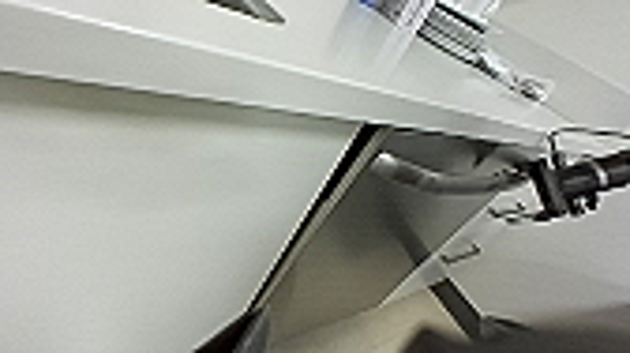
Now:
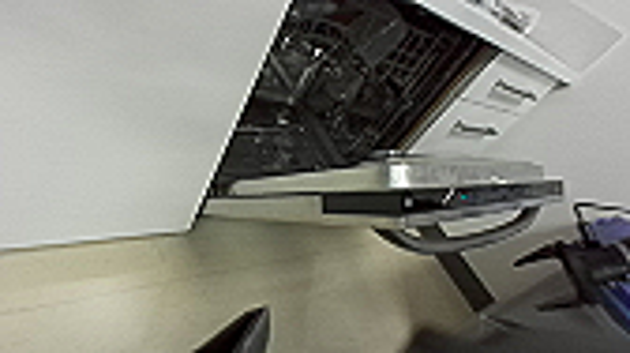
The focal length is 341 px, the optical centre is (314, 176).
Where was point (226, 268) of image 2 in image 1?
hidden
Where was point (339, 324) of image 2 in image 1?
out of view
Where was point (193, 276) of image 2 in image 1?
hidden
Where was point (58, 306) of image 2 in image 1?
out of view
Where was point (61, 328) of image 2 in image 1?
out of view
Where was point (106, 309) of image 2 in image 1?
out of view
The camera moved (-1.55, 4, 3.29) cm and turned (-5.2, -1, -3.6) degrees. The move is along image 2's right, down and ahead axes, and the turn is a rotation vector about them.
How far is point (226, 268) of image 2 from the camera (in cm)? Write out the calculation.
Match in image 1: hidden, so can't triangulate
Depth by eye ≈ 103.7 cm
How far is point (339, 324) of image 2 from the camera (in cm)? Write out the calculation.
Match in image 1: out of view, so can't triangulate
Depth by eye ≈ 109.2 cm
